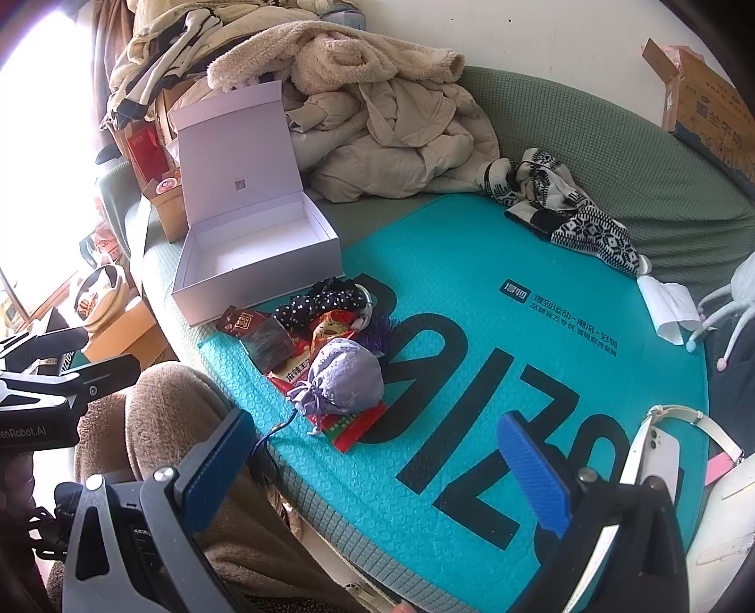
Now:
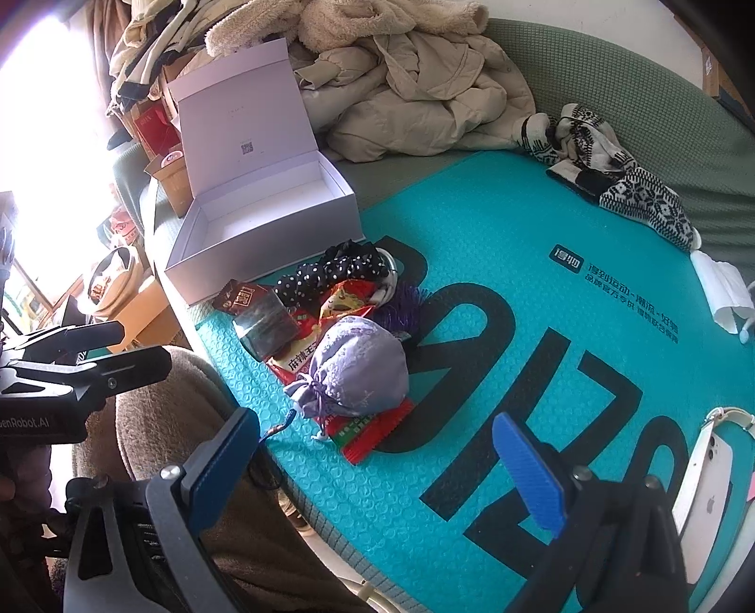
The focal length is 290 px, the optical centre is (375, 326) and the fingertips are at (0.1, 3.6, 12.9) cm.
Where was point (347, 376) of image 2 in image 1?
[339, 382]
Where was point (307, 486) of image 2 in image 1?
[305, 472]
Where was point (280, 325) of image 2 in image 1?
[277, 346]
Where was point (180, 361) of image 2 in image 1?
[188, 374]
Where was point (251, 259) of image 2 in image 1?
[248, 289]
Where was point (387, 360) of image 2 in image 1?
[368, 370]
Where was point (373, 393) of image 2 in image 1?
[358, 394]
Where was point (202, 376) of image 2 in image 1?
[207, 388]
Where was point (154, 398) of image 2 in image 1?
[168, 404]
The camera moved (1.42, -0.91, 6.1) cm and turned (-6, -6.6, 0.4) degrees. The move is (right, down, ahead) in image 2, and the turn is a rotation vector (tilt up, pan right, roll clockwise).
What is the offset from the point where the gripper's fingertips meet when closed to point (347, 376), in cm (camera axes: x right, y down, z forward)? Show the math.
Same point in image 1: (339, 382)
Lens distortion: small
With the camera's turn undone = (339, 382) rotated by (6, 6.6, -0.4) degrees = (373, 351)
Shift in x = 373 - 347 = 26 px
Pixels from centre = 373 - 375 = -2 px
Depth = (focal length * move right - pixels from centre * move ahead) / shift = (290 * 1.42 - (-2) * 6.1) / 26 = (411.8 - (-12.2)) / 26 = 424 / 26 = 16.3 cm
Right of the camera = (x - centre x) * depth / focal length = (347 - 375) * 16.3 / 290 = -1.6 cm
Down from the camera = (y - centre y) * depth / focal length = (376 - 326) * 16.3 / 290 = 2.8 cm
From the fingertips = (right, down, depth) - fingertips = (-1.6, 2.8, 16.3) - (0.1, 3.6, 12.9) = (-1.7, -0.8, 3.4) cm
If I closed now, would that point be between the fingertips? no
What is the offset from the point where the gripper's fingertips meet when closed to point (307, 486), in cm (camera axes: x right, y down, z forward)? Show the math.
Same point in image 1: (305, 472)
Lens distortion: large, but it has little effect on this depth
With the camera's turn undone = (305, 472) rotated by (6, 6.6, -0.4) degrees = (343, 434)
Shift in y = 434 - 486 = -52 px
Pixels from centre = 434 - 326 = 108 px
Depth = (focal length * move down - pixels from centre * move ahead) / shift = (290 * (-0.91) - 108 * 6.1) / (-52) = (-263.9 - 658.8) / (-52) = -922.7 / (-52) = 17.7 cm
Right of the camera ≈ -4.8 cm
Down from the camera ≈ 11.2 cm
From the fingertips = (right, down, depth) - fingertips = (-4.8, 11.2, 17.7) - (0.1, 3.6, 12.9) = (-4.9, 7.6, 4.8) cm
If I closed now, would that point be between the fingertips? no
